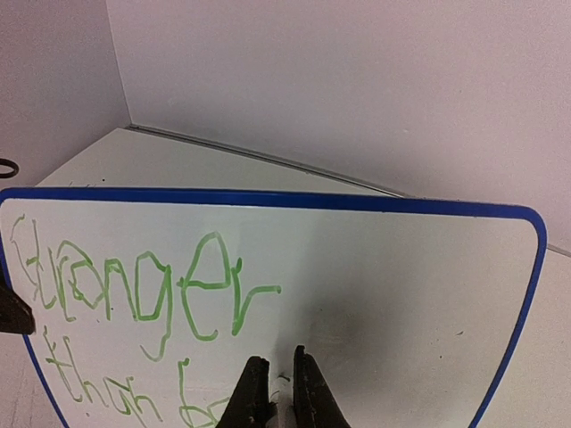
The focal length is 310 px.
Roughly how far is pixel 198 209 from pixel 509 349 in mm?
176

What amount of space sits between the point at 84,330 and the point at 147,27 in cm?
58.5

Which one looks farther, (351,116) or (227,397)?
(351,116)

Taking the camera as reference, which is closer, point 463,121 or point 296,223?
point 296,223

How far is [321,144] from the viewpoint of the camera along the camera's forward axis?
496mm

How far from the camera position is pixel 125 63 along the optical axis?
23.07 inches

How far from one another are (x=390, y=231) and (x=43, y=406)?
350 millimetres

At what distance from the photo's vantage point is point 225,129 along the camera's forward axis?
0.577 meters

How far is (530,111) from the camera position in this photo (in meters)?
0.292

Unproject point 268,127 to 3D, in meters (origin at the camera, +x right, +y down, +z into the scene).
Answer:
(-0.020, -0.154, 0.527)

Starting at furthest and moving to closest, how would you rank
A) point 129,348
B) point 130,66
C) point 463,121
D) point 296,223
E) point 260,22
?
point 130,66
point 260,22
point 463,121
point 129,348
point 296,223

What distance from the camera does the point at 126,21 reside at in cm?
50.8

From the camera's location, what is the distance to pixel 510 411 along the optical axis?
19.8cm

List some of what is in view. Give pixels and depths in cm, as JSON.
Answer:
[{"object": "lettering", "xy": [135, 294], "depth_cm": 13.2}, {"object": "whiteboard", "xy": [419, 285], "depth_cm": 12.1}]

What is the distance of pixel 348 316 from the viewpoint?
4.97 inches

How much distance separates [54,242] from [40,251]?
1.5 cm

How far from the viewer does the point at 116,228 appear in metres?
0.125

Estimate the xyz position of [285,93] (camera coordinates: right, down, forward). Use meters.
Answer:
(0.009, -0.196, 0.467)
